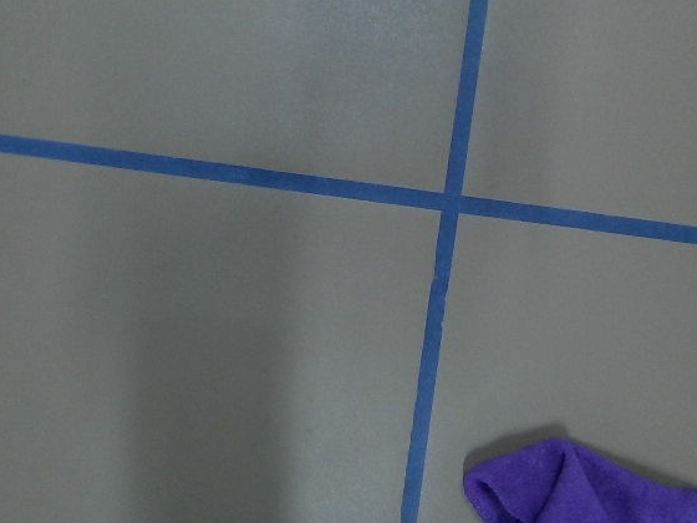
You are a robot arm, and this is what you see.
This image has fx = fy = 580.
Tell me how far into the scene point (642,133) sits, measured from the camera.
Maybe 31.2 centimeters.
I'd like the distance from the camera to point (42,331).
About 32.2 centimeters from the camera.
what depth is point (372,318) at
31.8 centimeters, roughly.
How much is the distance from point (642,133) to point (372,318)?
17.9 centimeters or so.
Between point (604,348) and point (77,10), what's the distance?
Roughly 34.4 centimeters in a straight line.
